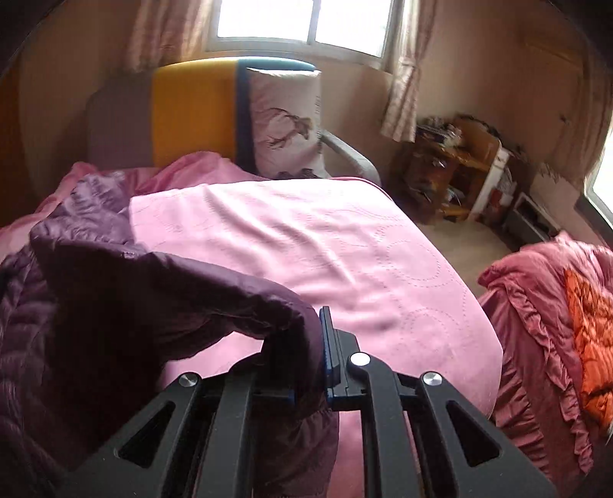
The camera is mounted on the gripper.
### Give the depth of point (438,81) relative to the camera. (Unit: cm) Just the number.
129.2

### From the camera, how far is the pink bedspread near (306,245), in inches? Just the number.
13.9

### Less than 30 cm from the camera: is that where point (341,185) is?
No

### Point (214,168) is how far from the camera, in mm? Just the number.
840

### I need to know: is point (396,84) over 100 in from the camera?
No

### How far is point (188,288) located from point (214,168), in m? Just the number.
0.910

